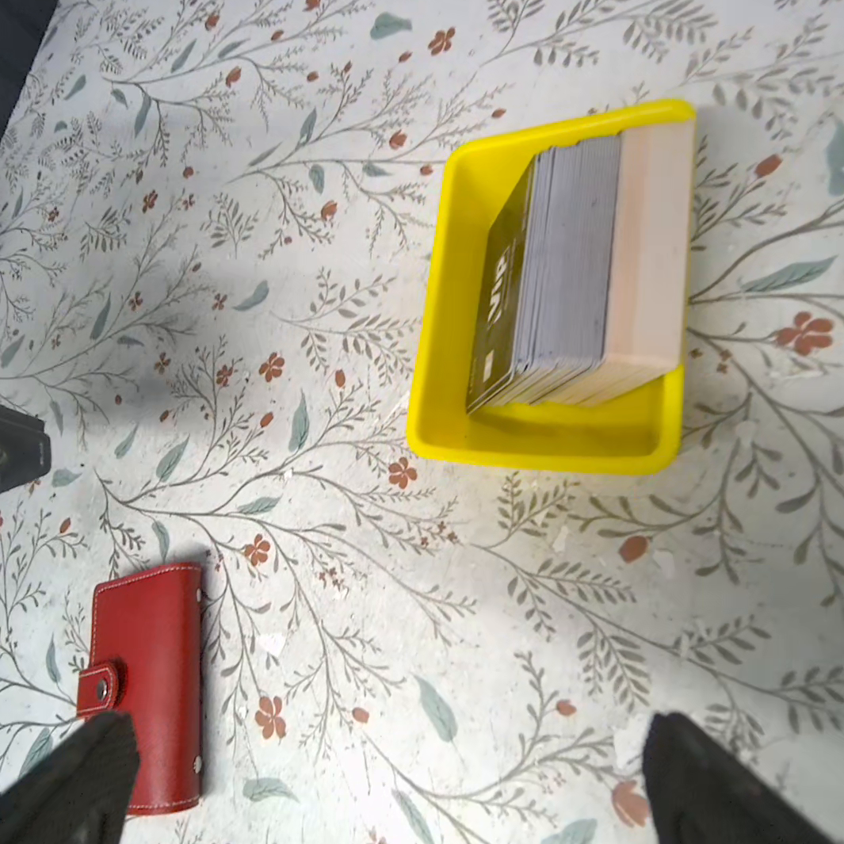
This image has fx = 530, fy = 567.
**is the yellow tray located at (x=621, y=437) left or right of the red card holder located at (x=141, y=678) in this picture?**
right

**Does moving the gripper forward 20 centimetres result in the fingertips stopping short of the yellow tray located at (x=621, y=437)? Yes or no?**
no

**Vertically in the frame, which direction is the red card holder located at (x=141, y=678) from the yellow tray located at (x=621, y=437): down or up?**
down

